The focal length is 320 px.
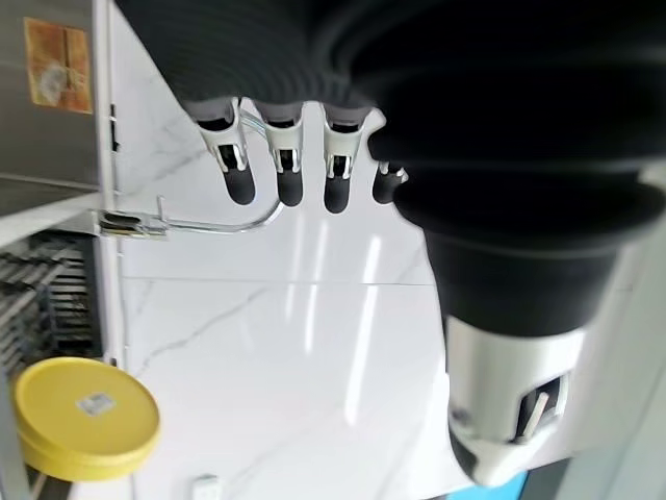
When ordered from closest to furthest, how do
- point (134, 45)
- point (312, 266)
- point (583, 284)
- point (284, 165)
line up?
point (583, 284) < point (284, 165) < point (134, 45) < point (312, 266)

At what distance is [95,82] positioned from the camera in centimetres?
50.5

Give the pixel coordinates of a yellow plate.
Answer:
(84,417)

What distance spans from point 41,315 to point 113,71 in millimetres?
434

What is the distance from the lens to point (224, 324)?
0.784 metres

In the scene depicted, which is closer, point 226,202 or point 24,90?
point 24,90

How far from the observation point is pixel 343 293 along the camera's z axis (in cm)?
88.4

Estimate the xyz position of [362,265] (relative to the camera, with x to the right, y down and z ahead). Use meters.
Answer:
(0.060, -0.010, 0.880)

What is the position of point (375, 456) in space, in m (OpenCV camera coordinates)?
(0.119, 0.650, 1.118)

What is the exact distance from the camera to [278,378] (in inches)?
34.84

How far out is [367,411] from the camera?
1.046 m

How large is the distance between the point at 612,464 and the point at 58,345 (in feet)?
5.502

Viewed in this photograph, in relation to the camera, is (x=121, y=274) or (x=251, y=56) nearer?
(x=251, y=56)

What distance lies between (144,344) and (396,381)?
2.404 ft

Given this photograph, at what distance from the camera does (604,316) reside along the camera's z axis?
1.221 meters

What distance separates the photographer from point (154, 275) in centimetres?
69.4

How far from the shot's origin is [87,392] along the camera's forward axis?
0.423 meters

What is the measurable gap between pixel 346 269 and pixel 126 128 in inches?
21.89
